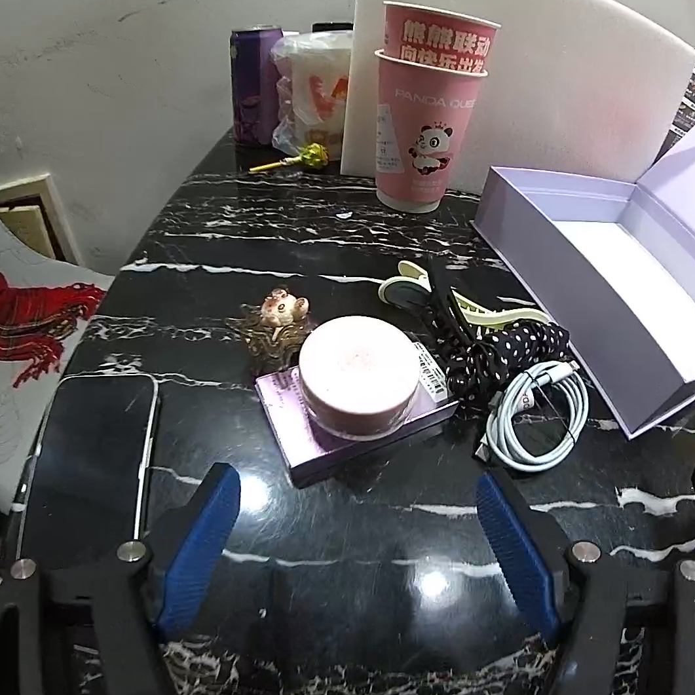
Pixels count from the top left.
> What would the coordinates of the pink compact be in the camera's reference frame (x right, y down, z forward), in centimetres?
[0.1, 0.1, 16.2]
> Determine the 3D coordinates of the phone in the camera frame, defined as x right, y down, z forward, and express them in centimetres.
[-12.6, 6.6, 15.0]
